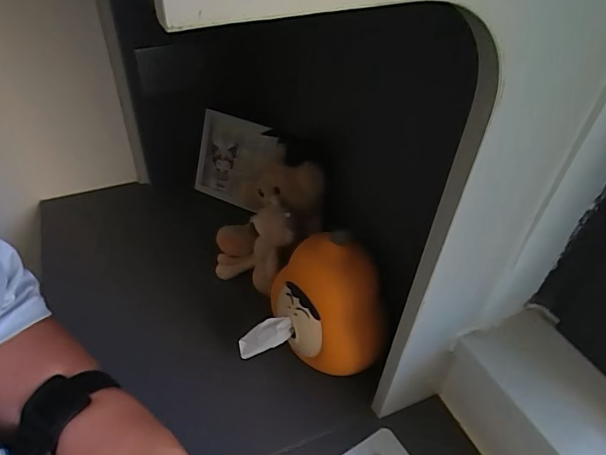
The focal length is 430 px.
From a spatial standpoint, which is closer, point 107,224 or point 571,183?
point 571,183

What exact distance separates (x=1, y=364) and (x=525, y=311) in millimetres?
531

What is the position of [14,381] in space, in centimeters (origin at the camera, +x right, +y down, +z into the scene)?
(-21.3, 11.3, 29.8)

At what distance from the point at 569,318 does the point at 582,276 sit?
50mm

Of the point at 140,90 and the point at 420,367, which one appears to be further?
the point at 140,90

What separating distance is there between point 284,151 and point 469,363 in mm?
424

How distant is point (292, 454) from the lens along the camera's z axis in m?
0.53

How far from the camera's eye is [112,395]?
0.31 m

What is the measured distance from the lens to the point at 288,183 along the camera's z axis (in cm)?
64.3

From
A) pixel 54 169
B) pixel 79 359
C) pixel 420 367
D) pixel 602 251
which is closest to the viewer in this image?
pixel 79 359

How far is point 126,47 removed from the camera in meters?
0.69

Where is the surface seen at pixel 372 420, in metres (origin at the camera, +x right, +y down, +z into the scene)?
(0.087, 0.248, 0.561)

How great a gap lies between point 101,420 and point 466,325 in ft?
1.24

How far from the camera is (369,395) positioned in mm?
583

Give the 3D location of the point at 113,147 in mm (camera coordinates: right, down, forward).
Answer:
(-377, -159, 819)

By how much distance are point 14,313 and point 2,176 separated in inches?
23.69

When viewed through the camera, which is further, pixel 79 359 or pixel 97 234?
pixel 97 234

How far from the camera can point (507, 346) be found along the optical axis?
0.49 m

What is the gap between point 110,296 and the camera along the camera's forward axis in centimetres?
91.2

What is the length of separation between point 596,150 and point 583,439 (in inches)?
10.71

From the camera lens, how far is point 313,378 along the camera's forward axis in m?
0.60

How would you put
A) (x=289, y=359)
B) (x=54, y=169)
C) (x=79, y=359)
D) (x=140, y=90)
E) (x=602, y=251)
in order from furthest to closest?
(x=54, y=169)
(x=140, y=90)
(x=289, y=359)
(x=602, y=251)
(x=79, y=359)

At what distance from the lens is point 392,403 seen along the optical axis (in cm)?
55.6
